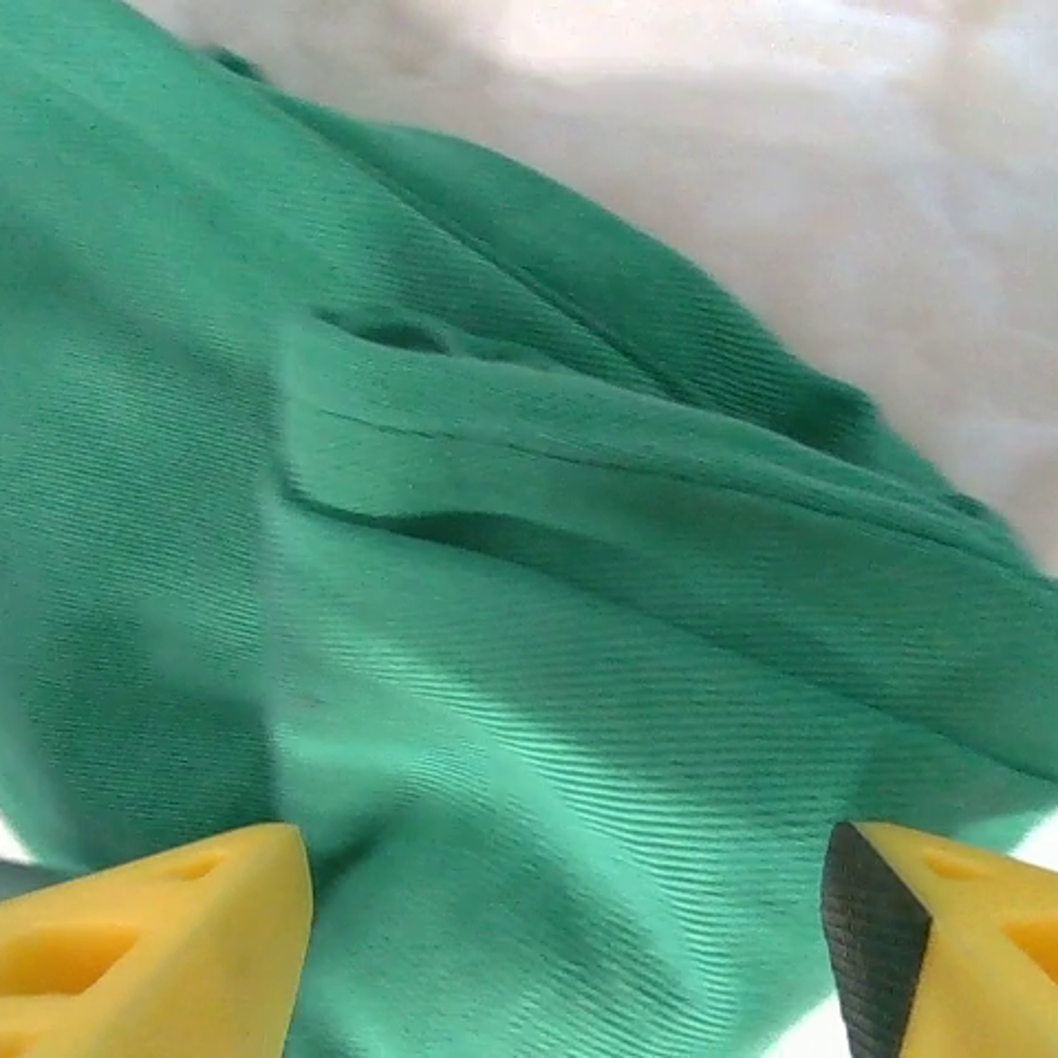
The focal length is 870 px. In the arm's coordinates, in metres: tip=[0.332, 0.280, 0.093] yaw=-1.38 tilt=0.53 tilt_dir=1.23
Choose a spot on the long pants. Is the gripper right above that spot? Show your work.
Long pants: at (589, 640)
Going straight down, the gripper lands at: (648, 780)
Offset right in the image ≈ -0.010 m
Offset up in the image ≈ 0.016 m
Image right, in the arm's axes = (cos(yaw), sin(yaw)) = (cos(-1.38), sin(-1.38)) = (0.190, -0.982)
Image up, in the arm's axes = (-sin(yaw), cos(yaw)) = (0.982, 0.190)
Move = offset right * image right + offset up * image up = -0.010 * (0.190, -0.982) + 0.016 * (0.982, 0.190) = (0.014, 0.013) m
Goal = tip + move = (0.332, 0.280) + (0.014, 0.013) = (0.346, 0.293) m
Distance to move = sqrt(0.014^2 + 0.013^2) = 0.019 m
Lined up (within 0.02 m)? 0.019 < 0.02, so yes
